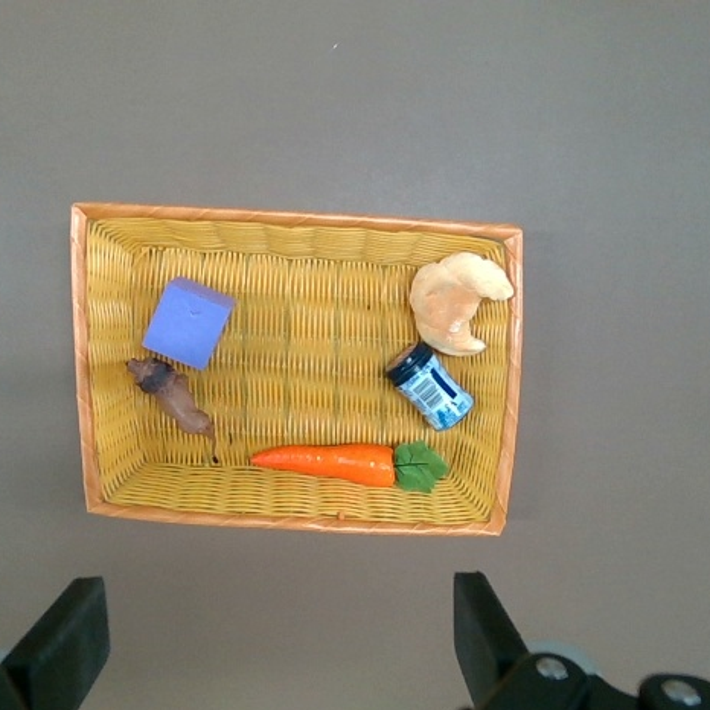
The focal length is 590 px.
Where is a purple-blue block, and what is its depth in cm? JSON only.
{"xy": [191, 316], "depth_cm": 51.1}
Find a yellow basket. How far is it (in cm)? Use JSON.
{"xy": [316, 282], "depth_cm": 56.3}
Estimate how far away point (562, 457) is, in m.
0.595
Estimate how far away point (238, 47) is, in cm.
53.9
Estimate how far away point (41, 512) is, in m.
0.606
